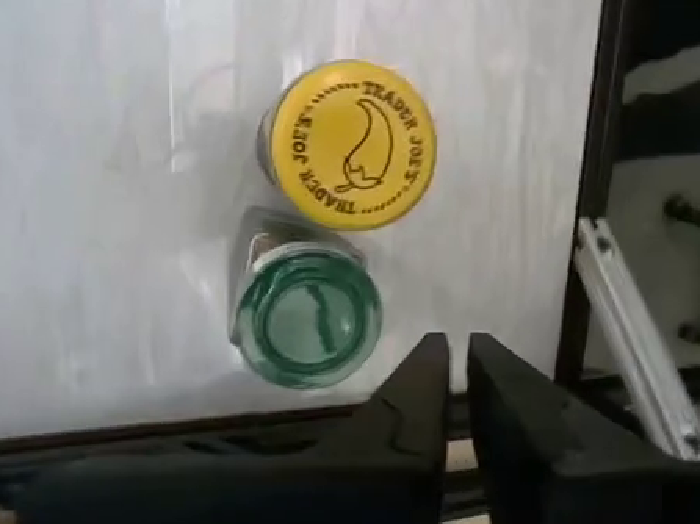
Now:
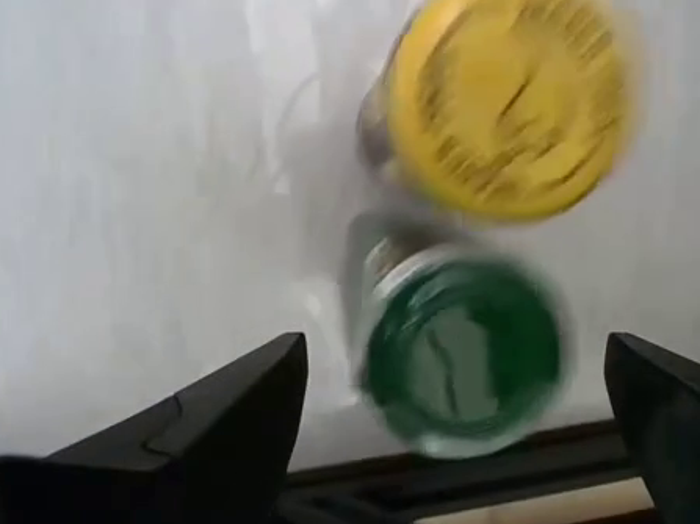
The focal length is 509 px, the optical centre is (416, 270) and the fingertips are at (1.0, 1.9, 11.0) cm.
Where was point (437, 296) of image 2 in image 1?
[291, 274]
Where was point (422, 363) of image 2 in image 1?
[277, 320]
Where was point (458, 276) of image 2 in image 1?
[309, 262]
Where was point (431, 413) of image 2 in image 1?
[285, 356]
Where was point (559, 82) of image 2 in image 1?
[386, 142]
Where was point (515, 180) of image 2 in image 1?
[351, 203]
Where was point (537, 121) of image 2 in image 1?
[369, 166]
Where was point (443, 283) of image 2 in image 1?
[297, 266]
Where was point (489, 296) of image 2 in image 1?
[330, 279]
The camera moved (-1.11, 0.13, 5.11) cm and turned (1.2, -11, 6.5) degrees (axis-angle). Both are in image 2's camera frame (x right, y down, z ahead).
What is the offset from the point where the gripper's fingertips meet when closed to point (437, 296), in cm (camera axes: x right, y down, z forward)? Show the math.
Match in image 1: (291, 274)
Lens distortion: small
Corrected for the turn = (291, 274) rotated by (-1.2, 11, -6.5) degrees = (393, 293)
Parallax in x = 393 − 437 = -44 px
Pixels from centre = 393 − 416 = -23 px
Depth = (focal length × move right − pixels from centre × move ahead) ÷ parallax = (509 × (-1.11) − (-23) × 5.11) ÷ (-44) = (-564.99 − (-117.53)) ÷ (-44) = -447.46 ÷ (-44) = 10.2 cm
Right of the camera = (x − centre x) × depth ÷ focal length = (437 − 416) × 10.2 ÷ 509 = 0.4 cm
Down from the camera = (y − centre y) × depth ÷ focal length = (296 − 270) × 10.2 ÷ 509 = 0.5 cm
From the fingertips = (right, down, depth) − fingertips = (0.4, 0.5, 10.2) − (1.0, 1.9, 11.0) = (-0.6, -1.4, -0.8) cm
Would the fingertips close on that exact spot? maybe
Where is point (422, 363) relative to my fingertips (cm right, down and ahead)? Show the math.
Match in image 1: (277, 320)
Lens distortion: small
Corrected for the turn = (277, 320) rotated by (-1.2, 11, -6.5) degrees = (384, 339)
Parallax in x = 384 − 422 = -38 px
Pixels from centre = 384 − 416 = -32 px
Depth = (focal length × move right − pixels from centre × move ahead) ÷ parallax = (509 × (-1.11) − (-32) × 5.11) ÷ (-38) = (-564.99 − (-163.52)) ÷ (-38) = -401.47 ÷ (-38) = 10.6 cm
Right of the camera = (x − centre x) × depth ÷ focal length = (422 − 416) × 10.6 ÷ 509 = 0.1 cm
Down from the camera = (y − centre y) × depth ÷ focal length = (363 − 270) × 10.6 ÷ 509 = 1.9 cm
From the fingertips = (right, down, depth) − fingertips = (0.1, 1.9, 10.6) − (1.0, 1.9, 11.0) = (-0.9, 0.0, -0.4) cm
Would the fingertips close on that exact spot? yes
